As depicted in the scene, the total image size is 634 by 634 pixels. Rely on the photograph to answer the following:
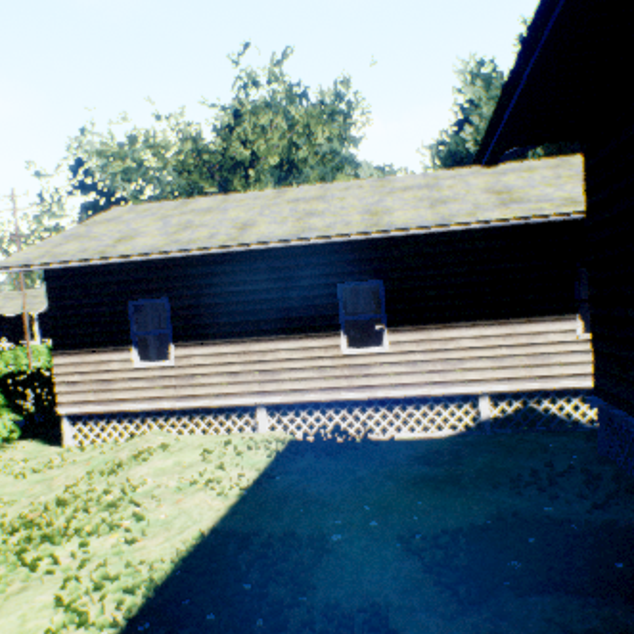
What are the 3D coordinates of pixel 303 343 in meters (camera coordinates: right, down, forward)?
(-0.30, 0.63, 13.88)

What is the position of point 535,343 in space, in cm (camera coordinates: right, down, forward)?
(466, 59, 1308)

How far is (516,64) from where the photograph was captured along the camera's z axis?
527cm

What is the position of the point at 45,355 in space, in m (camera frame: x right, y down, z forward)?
(-19.67, 2.83, 44.14)

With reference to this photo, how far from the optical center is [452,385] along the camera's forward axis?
43.9 feet

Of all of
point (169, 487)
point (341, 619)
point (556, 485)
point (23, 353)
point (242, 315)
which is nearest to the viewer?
point (341, 619)

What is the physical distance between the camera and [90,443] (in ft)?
49.1

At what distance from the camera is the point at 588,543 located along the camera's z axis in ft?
17.1

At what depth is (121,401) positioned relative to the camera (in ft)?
48.0

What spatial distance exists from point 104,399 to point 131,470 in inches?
223

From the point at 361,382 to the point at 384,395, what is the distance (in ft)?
1.97

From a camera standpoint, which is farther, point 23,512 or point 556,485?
point 23,512

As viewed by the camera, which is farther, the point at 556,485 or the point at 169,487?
the point at 169,487

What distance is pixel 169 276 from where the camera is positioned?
1435 centimetres

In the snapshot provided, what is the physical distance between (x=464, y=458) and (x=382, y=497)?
1930 millimetres

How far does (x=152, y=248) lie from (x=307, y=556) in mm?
9373

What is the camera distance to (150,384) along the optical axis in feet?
47.6

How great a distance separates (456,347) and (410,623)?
954cm

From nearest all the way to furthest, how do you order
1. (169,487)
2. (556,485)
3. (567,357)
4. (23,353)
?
(556,485) < (169,487) < (567,357) < (23,353)

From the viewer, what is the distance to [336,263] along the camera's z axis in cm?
1372

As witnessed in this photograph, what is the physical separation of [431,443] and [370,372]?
4.20m

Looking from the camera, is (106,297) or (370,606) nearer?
(370,606)

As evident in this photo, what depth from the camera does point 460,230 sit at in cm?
1327
